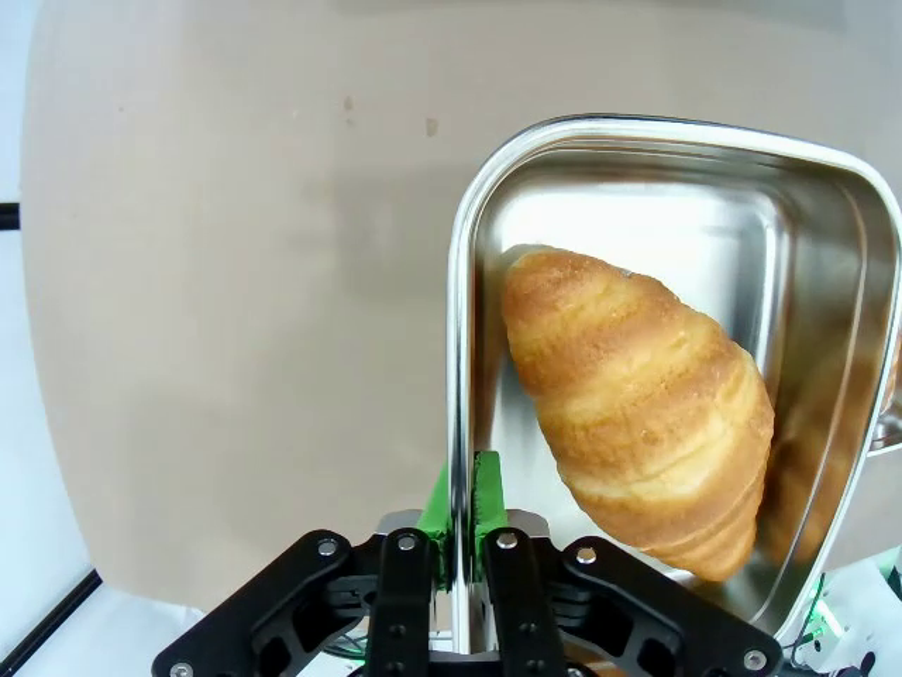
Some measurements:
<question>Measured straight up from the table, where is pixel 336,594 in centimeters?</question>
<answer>25.6 centimetres.</answer>
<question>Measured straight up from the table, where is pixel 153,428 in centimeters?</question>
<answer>0.0 centimetres.</answer>
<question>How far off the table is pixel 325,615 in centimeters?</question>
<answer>25.8 centimetres.</answer>
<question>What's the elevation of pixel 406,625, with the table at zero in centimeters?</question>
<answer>27.3 centimetres.</answer>
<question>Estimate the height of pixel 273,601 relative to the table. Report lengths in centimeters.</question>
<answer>26.8 centimetres.</answer>
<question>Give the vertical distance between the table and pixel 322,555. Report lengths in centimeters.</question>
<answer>25.3 centimetres.</answer>
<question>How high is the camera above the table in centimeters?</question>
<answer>34.1 centimetres.</answer>
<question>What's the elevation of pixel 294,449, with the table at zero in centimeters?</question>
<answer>0.0 centimetres.</answer>
